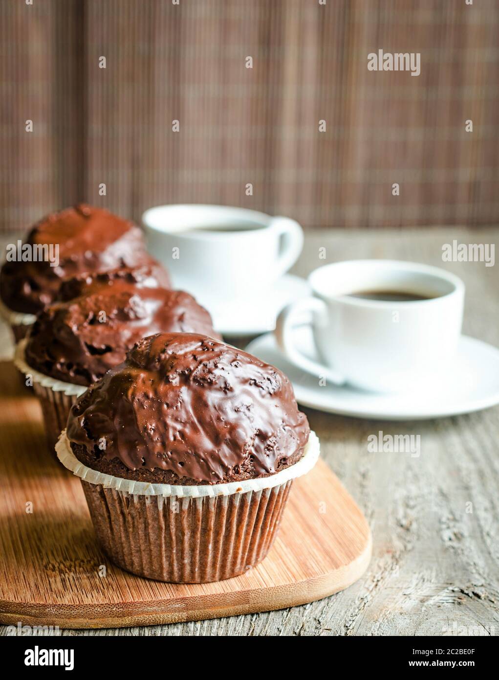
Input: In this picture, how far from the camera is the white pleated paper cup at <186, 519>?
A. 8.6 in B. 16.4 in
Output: B
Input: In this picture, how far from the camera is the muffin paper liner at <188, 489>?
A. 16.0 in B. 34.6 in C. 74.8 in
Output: A
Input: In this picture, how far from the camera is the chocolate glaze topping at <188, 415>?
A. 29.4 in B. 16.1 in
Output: B
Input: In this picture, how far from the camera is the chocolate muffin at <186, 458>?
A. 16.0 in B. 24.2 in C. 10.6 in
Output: A
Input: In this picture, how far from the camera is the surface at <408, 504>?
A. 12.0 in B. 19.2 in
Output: B
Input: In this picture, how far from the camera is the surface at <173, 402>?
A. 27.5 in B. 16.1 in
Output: B
